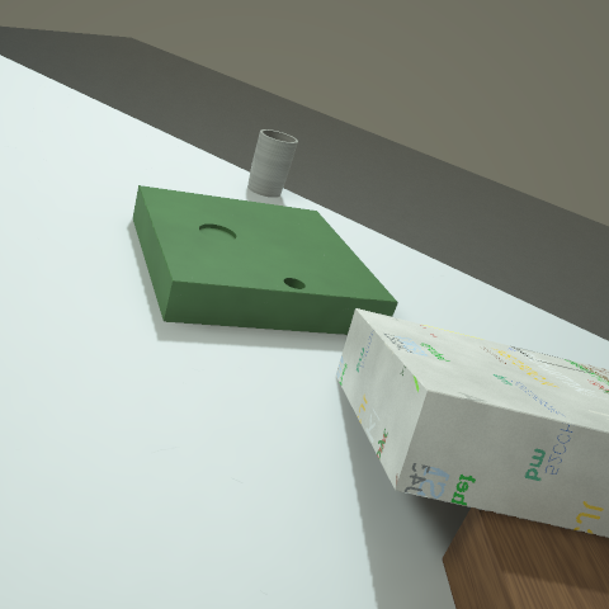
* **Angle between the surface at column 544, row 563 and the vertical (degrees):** 90
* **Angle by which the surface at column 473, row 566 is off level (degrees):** 90
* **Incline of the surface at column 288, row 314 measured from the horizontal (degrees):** 90
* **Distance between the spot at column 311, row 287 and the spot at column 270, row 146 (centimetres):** 26
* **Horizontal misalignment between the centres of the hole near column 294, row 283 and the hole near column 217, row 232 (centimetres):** 8
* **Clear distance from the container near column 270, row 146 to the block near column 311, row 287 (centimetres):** 10
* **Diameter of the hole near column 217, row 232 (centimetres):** 3
